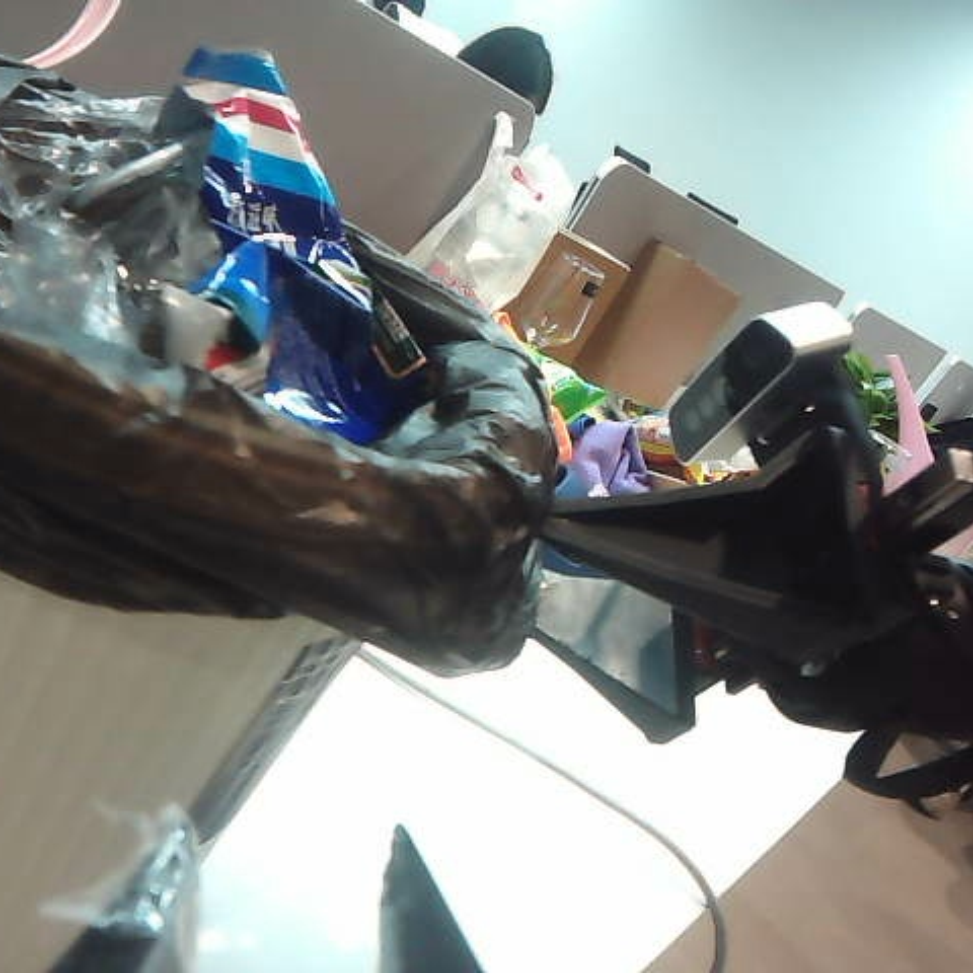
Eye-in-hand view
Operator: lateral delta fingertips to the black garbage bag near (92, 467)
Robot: 42 millimetres to the left.
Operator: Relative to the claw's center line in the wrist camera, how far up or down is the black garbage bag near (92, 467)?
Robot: 4 millimetres up.
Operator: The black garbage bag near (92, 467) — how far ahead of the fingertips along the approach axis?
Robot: About 78 millimetres.
